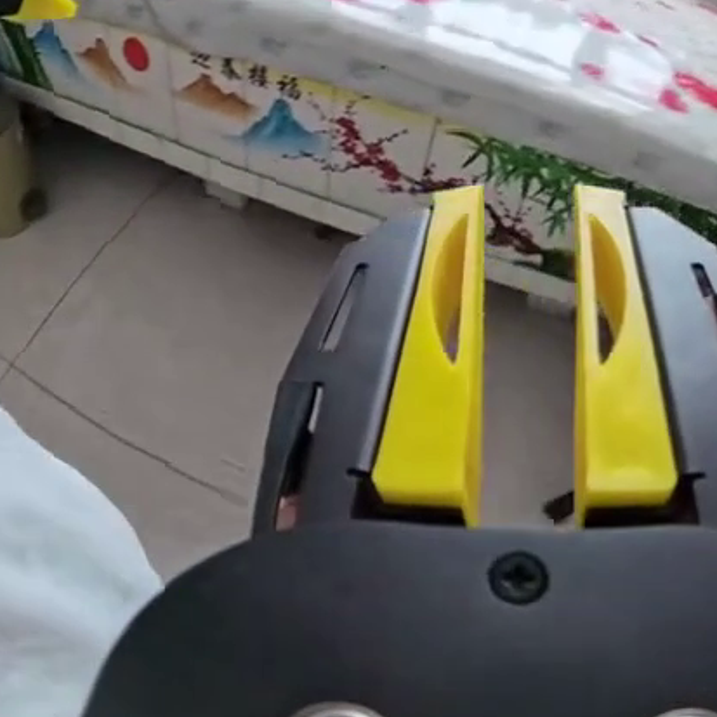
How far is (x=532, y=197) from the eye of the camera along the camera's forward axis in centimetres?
73.8

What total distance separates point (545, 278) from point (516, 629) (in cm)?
89.5

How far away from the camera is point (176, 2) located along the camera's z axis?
2.268ft

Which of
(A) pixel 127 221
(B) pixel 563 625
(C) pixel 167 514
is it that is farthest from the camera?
(A) pixel 127 221

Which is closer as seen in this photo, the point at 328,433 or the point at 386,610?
the point at 386,610

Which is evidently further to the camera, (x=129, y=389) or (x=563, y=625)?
(x=129, y=389)

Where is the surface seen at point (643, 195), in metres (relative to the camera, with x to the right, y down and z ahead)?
(0.430, -0.234, 0.628)

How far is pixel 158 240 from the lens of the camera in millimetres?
1176

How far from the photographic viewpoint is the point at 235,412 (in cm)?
99.9

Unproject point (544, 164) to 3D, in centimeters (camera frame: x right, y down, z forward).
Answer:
(28.4, -29.8, 68.2)

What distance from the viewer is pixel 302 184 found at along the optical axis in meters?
0.90

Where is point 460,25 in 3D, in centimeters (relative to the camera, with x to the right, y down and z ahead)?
(15.5, -57.7, 71.1)

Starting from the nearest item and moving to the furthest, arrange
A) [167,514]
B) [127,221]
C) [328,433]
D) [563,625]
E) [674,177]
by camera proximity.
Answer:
[563,625], [328,433], [674,177], [167,514], [127,221]

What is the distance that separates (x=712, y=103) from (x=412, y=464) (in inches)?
41.33

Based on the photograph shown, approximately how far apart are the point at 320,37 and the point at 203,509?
829mm

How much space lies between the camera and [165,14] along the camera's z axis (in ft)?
2.35

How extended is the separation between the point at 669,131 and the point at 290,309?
0.85m

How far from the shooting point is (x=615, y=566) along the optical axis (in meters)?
0.05

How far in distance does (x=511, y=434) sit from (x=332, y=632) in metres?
1.02

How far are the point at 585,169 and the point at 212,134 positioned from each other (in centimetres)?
70.5

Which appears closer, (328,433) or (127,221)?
(328,433)

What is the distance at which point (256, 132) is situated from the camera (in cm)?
84.9

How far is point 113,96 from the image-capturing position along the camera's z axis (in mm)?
917
